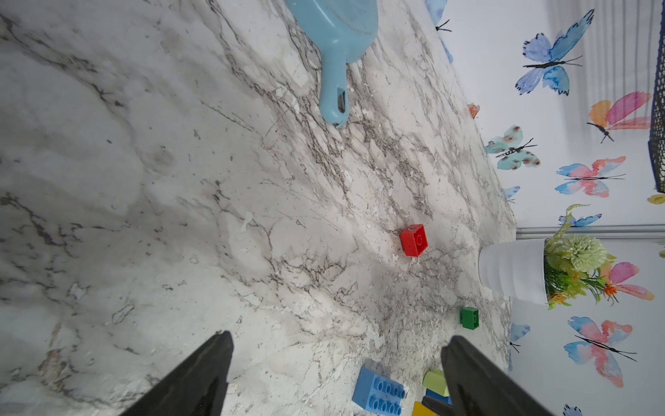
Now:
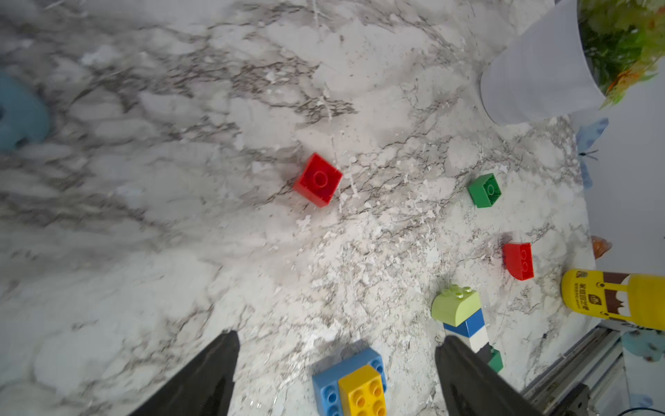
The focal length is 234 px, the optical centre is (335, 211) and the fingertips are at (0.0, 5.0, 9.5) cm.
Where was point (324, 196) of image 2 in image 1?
[418, 251]
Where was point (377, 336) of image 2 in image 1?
[395, 370]
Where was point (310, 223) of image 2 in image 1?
[397, 261]
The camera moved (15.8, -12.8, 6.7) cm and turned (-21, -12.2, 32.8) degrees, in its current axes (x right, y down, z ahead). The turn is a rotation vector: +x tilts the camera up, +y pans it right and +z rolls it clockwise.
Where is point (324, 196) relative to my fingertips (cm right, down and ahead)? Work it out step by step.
In image 1: (418, 251)
Lens distortion: small
Without the rotation = (418, 251) rotated by (21, 12.2, -32.8) degrees = (467, 92)
Disparity in x = 467 - 324 = 143 px
Pixels from centre = 467 - 335 = 132 px
Depth = (focal length * move right - pixels from centre * move ahead) / disparity = (234 * 15.8 - 132 * 6.7) / 143 = (3697.2 - 884.4) / 143 = 2812.8 / 143 = 19.7 cm
Right of the camera = (x - centre x) * depth / focal length = (324 - 335) * 19.7 / 234 = -0.9 cm
Down from the camera = (y - centre y) * depth / focal length = (196 - 211) * 19.7 / 234 = -1.3 cm
Offset = (right, down, depth) - fingertips = (-0.9, -1.3, 19.7) - (0.0, 5.0, 9.5) = (-0.9, -6.3, 10.2) cm
If I closed now, would that point be between the fingertips? no
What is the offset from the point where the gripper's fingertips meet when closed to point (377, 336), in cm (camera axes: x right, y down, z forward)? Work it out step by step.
In image 1: (395, 370)
Lens distortion: small
Without the rotation = (395, 370) rotated by (21, 12.2, -32.8) degrees = (492, 213)
Disparity in y = 213 - 336 = -123 px
Pixels from centre = 213 - 211 = 2 px
Depth = (focal length * move down - pixels from centre * move ahead) / disparity = (234 * (-12.8) - 2 * 6.7) / (-123) = (-2995.2 - 13.4) / (-123) = -3008.6 / (-123) = 24.5 cm
Right of the camera ≈ 4.3 cm
Down from the camera ≈ 12.2 cm
Offset = (right, down, depth) - fingertips = (4.3, 12.2, 24.5) - (0.0, 5.0, 9.5) = (4.3, 7.2, 15.0) cm
If I closed now, would that point be between the fingertips? no
